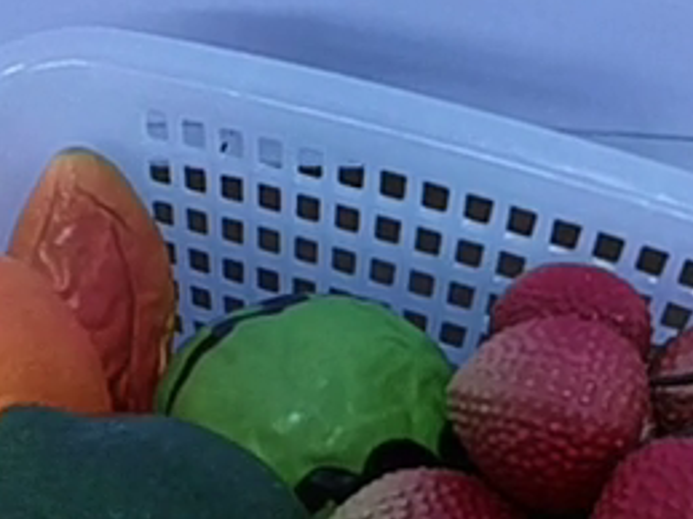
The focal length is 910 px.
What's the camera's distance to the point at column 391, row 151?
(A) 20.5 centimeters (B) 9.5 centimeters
(A)
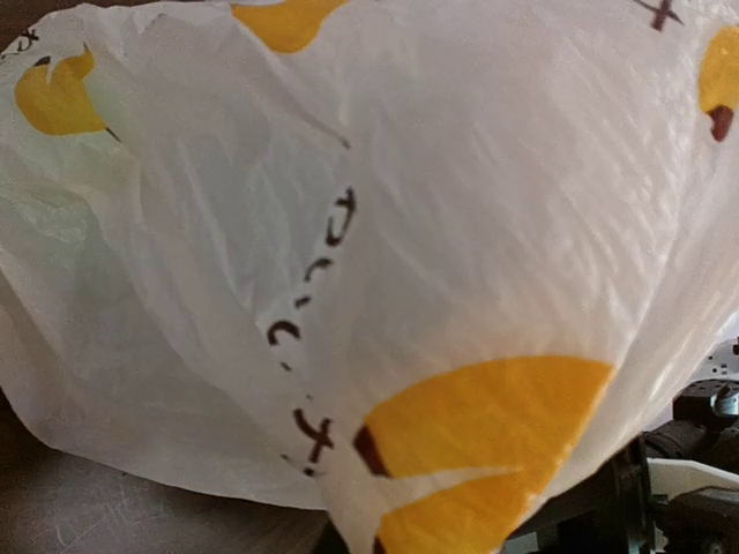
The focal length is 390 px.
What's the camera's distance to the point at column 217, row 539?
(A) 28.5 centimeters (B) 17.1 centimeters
(B)
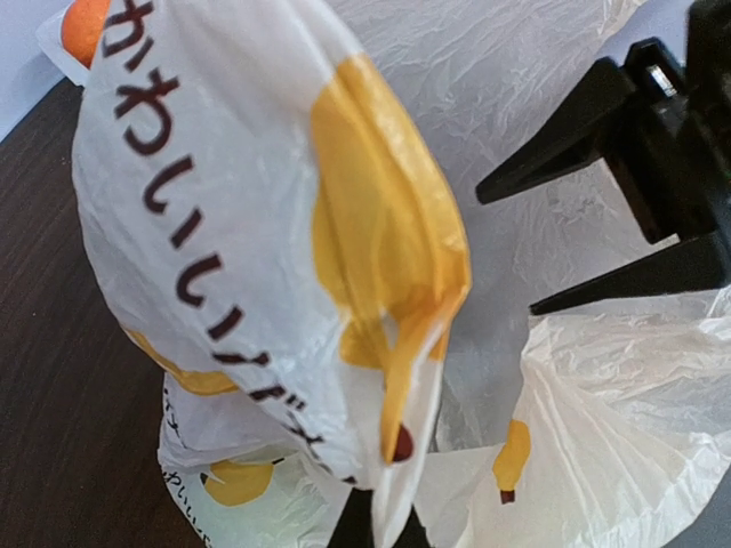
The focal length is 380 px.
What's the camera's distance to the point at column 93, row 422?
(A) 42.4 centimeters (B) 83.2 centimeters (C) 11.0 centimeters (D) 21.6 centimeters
(D)
